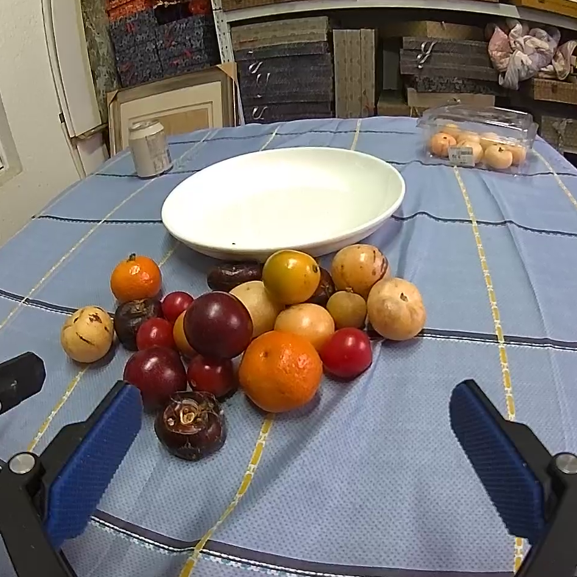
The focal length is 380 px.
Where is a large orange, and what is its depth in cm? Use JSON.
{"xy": [281, 369], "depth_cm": 20.0}
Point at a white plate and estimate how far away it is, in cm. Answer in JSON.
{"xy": [315, 201], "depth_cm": 42.4}
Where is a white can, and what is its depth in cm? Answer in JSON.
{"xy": [146, 136], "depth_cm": 54.7}
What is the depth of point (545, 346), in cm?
22.5
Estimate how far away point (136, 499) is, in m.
0.175
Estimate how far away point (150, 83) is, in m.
1.437
